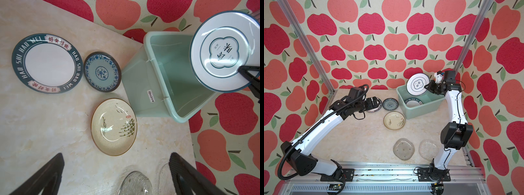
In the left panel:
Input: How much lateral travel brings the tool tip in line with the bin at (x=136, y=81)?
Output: Right 7.0 centimeters.
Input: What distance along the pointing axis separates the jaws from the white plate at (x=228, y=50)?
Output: Approximately 22.6 centimeters.
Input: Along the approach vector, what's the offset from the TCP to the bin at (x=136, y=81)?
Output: Approximately 30.2 centimeters.
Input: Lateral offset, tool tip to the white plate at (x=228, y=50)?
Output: Right 28.3 centimeters.
